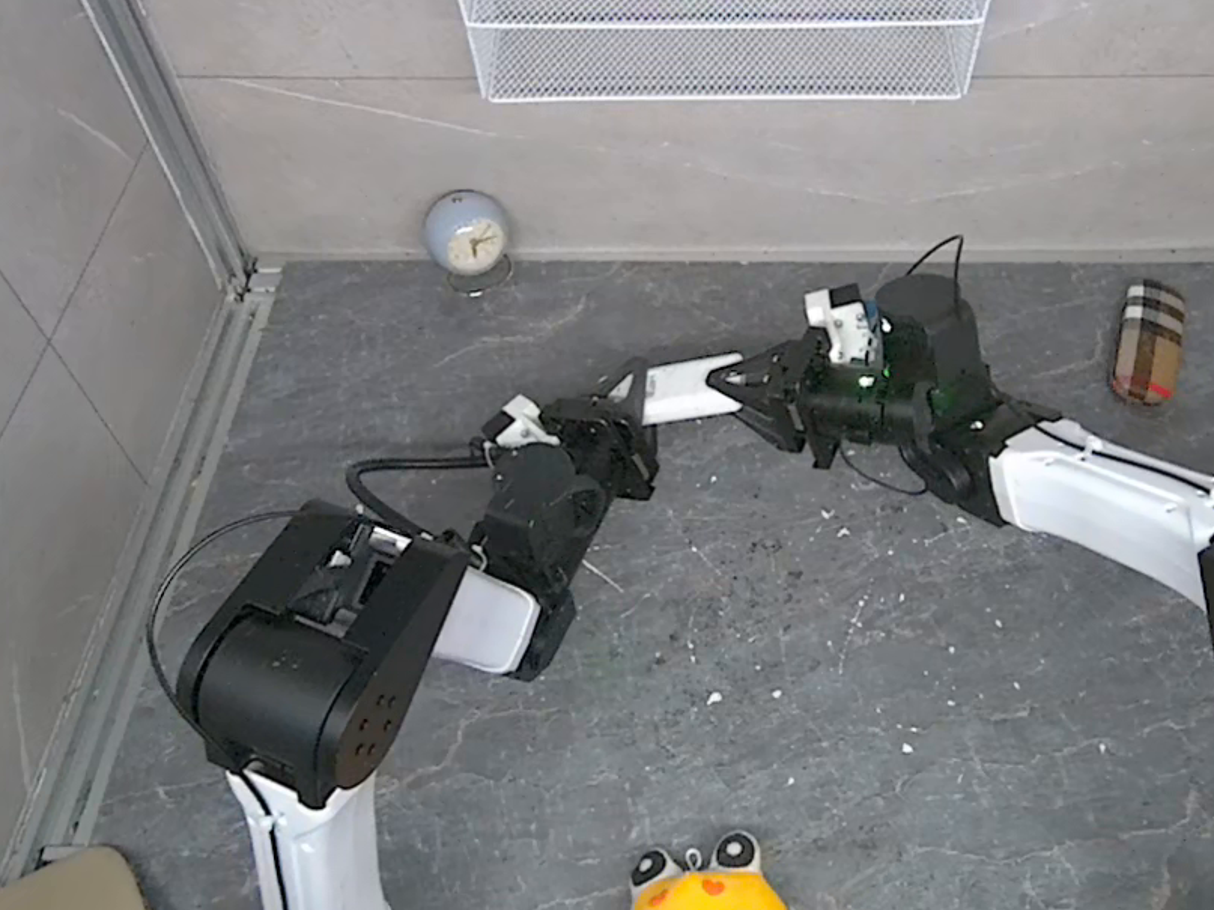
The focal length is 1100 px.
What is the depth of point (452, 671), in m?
0.929
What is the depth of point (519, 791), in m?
0.865
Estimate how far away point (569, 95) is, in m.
0.963
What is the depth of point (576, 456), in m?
0.848
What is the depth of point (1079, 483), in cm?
63.7
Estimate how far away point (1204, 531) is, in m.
0.549
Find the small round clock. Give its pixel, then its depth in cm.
(467, 229), 115.6 cm
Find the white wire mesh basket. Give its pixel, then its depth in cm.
(563, 12), 90.0 cm
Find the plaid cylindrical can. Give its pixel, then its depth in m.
(1147, 361), 1.098 m
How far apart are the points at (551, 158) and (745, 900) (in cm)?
74.5
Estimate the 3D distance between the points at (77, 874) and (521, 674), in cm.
41.0
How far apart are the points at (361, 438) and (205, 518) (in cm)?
54.7
